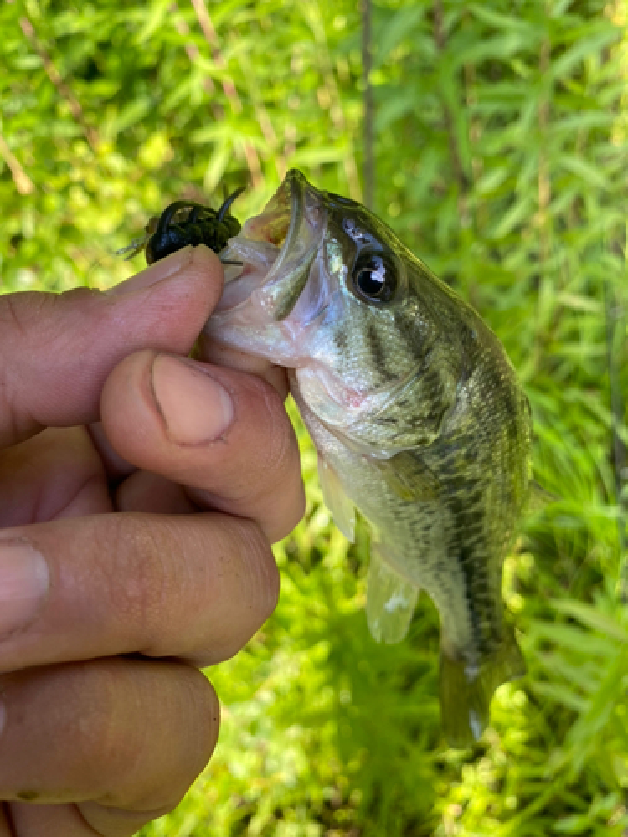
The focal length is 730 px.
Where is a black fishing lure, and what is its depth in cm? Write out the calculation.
Position in the image: (186, 230)
Endpoints: (119, 250), (236, 218)
Apparent size = sqrt((236 - 119)^2 + (250 - 218)^2) = 121 px
Real size ≈ 1.8 cm
Distance from the camera = focal length * real size / apparent size = 730 * 1.8 / 121 = 10.9 cm
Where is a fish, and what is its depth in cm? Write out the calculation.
Position in the image: (396, 421)
Endpoints: (290, 174), (486, 722)
Apparent size = sqrt((486 - 290)^2 + (722 - 174)^2) = 582 px
Real size ≈ 9.7 cm
Distance from the camera = focal length * real size / apparent size = 730 * 9.7 / 582 = 12.2 cm
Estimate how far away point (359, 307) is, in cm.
11.3
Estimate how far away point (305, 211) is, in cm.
10.9
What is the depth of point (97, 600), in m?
0.095
